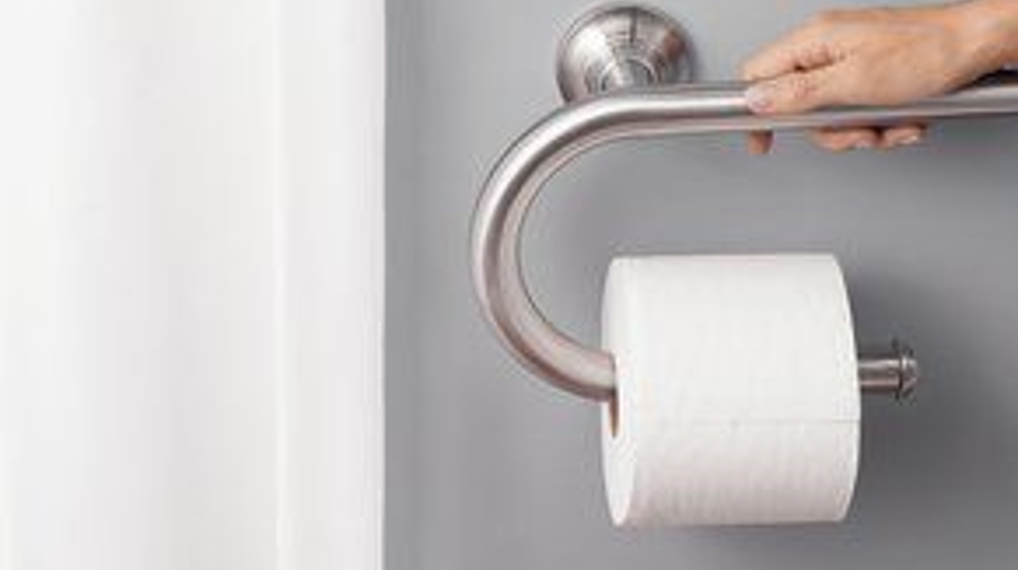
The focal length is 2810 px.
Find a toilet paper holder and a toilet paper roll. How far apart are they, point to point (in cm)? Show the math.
Toilet paper holder: at (662, 103), depth ≈ 119.6 cm
Toilet paper roll: at (729, 389), depth ≈ 120.9 cm
Difference across the image ≈ 12.7 cm
Depth difference = 120.9 - 119.6 = 1.3 cm
Distance = √(difference across the image² + depth difference²) = √(12.7² + 1.3²) = 12.8 cm
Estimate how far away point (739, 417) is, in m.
1.209
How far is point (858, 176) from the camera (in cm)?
132.5
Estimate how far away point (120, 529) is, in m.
1.207
